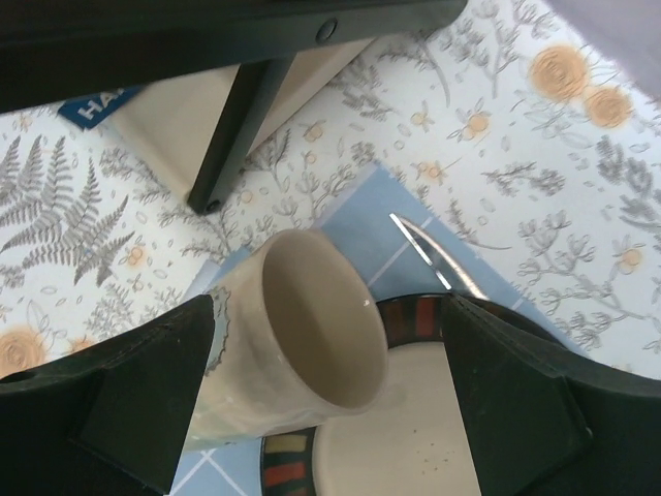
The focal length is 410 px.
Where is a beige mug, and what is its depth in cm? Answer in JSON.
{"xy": [266, 364], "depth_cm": 16.2}
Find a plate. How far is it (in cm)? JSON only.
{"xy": [405, 446], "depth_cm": 26.9}
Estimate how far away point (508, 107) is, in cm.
28.3
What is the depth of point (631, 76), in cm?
27.7
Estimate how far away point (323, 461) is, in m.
0.269
